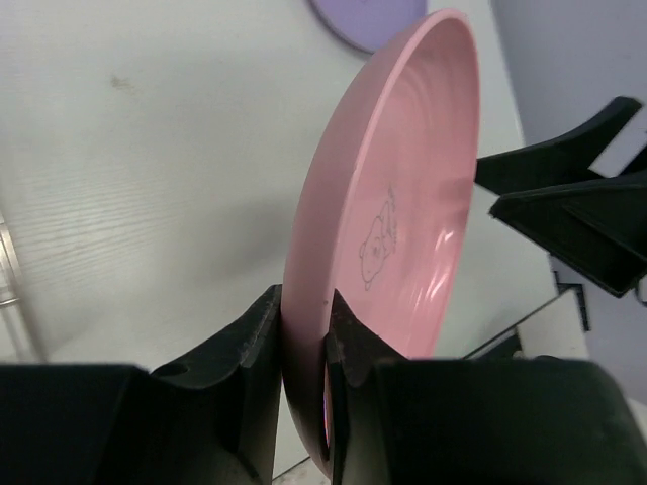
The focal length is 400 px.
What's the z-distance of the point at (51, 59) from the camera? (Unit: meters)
0.347 meters

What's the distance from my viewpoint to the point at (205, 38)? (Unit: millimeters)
417 millimeters

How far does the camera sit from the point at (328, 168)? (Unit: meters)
0.103 meters

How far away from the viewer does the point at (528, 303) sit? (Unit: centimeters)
66.8 centimeters

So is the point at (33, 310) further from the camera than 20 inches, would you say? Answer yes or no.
no

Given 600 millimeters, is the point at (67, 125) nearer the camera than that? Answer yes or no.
yes

